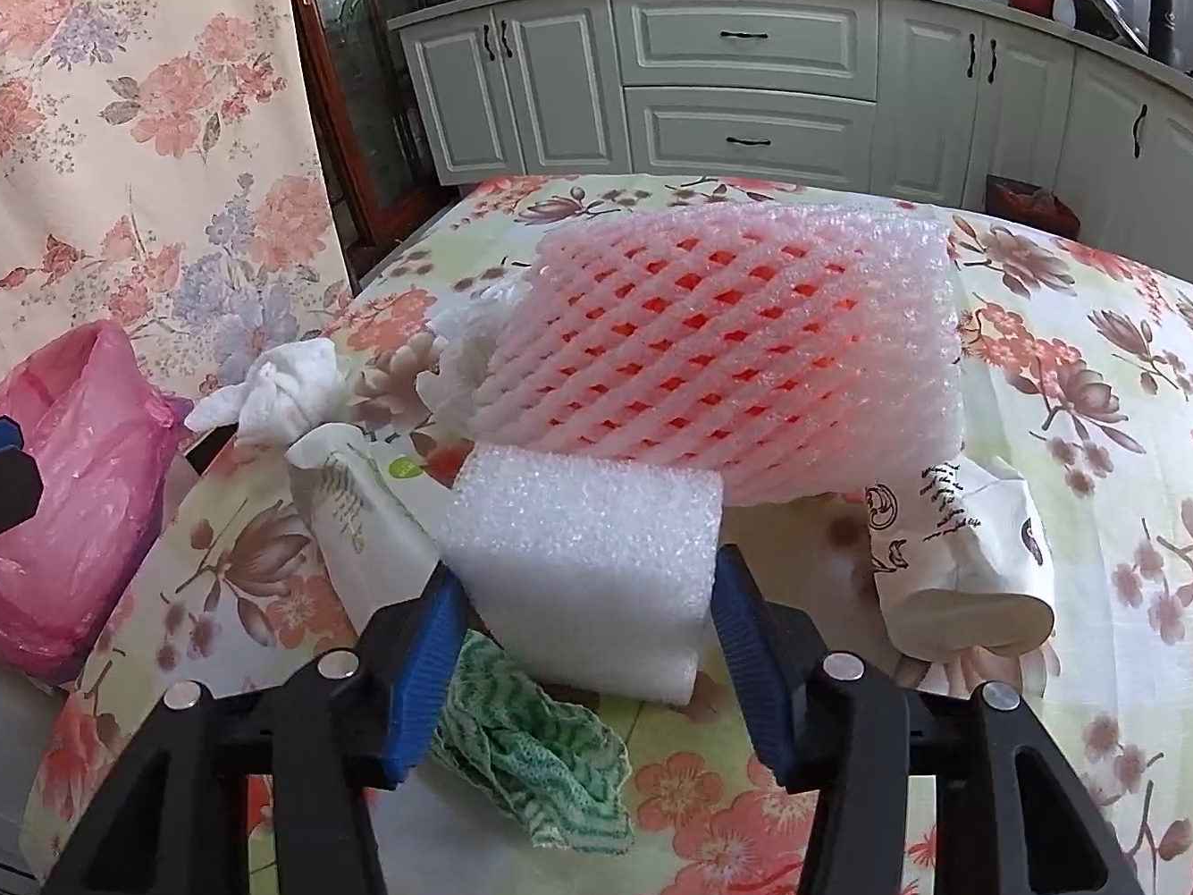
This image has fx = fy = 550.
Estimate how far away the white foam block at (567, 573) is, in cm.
10.6
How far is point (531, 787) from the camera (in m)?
0.108
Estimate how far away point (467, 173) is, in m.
1.835
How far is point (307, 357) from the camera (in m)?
0.239
